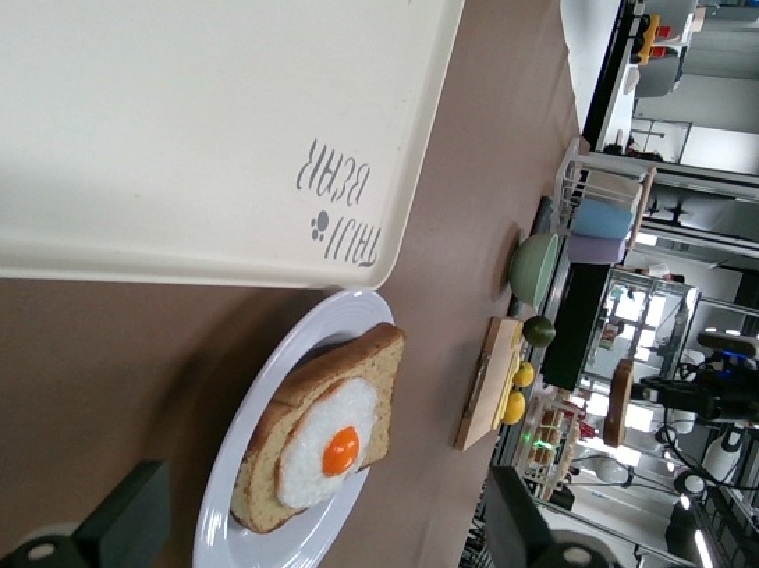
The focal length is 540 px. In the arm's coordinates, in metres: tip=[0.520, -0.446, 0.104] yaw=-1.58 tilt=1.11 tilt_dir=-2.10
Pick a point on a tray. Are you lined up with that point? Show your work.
Tray: pixel (165, 120)
Spot straight below the gripper: (87, 380)
Gap right in the image ≈ 0.060 m
Gap up in the image ≈ 0.089 m
Image right, in the arm's axes = (cos(yaw), sin(yaw)) = (cos(-1.58), sin(-1.58)) = (-0.009, -1.000)
Image up, in the arm's axes = (-sin(yaw), cos(yaw)) = (1.000, -0.009)
Move = gap right · image right + gap up · image up = 0.060 · (-0.009, -1.000) + 0.089 · (1.000, -0.009) = (0.088, -0.061) m
Target = tip + move = (0.520, -0.446) + (0.088, -0.061) = (0.608, -0.507) m
Distance to move = √(0.088² + (-0.061)²) = 0.107 m
Lined up (within 0.02 m)? 0.107 ≥ 0.02, so no
